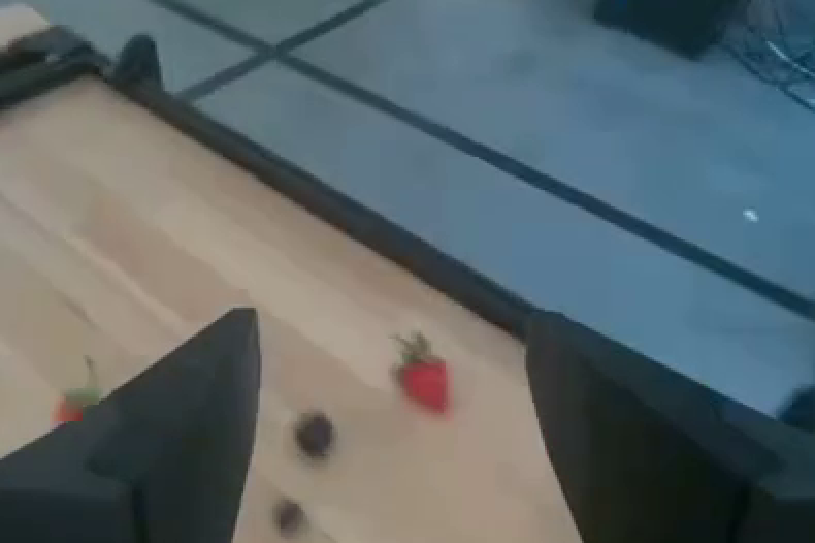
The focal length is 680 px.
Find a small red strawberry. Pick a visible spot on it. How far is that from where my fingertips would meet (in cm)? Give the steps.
Where the fingertips would meet: at (411, 346), depth ~ 10.9 cm
Small red strawberry: at (421, 372), depth ~ 43.5 cm
Forward = object depth - fingertip depth = 43.5 - 10.9 = 32.6 cm
Right of the fingertips ~ 3.8 cm
Down from the fingertips ~ 7.2 cm
Total distance = sqrt(forward**2 + right**2 + down**2) = sqrt(32.6**2 + 3.8**2 + 7.2**2) = 33.6 cm
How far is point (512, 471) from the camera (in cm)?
41.2
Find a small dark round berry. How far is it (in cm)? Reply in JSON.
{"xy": [316, 430], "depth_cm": 41.0}
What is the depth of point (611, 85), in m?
2.368
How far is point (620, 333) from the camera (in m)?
1.565
